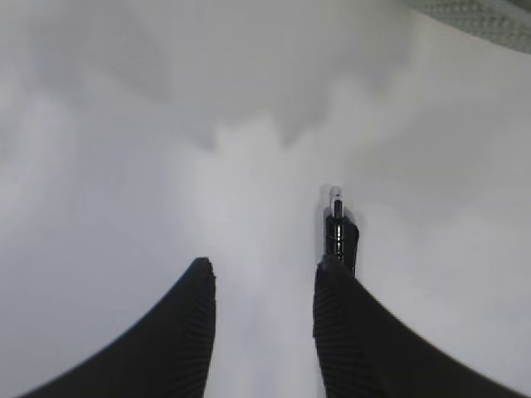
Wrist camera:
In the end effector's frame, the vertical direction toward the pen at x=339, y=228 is down.
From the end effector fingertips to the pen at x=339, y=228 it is 80 millimetres.
